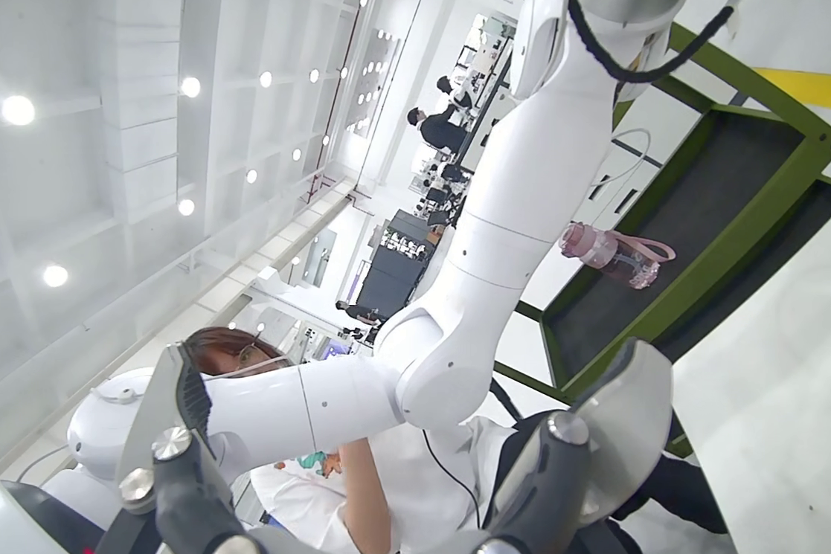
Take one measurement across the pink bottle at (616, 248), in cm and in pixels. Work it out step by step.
Actual size ≈ 8.7 cm
Edges: (605, 274), (623, 235)
Size in pixels = √((623 - 605)² + (274 - 235)²) = 43 px
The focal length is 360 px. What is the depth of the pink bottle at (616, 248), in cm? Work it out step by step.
Distance from the camera = focal length × actual size / size in pixels = 360 × 8.7 / 43 = 72.8 cm
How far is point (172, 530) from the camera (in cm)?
6.3
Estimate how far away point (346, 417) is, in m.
0.334
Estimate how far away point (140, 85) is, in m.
3.710
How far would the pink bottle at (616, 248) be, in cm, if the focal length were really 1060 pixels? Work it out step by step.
Distance from the camera = focal length × actual size / size in pixels = 1060 × 8.7 / 43 = 214.5 cm
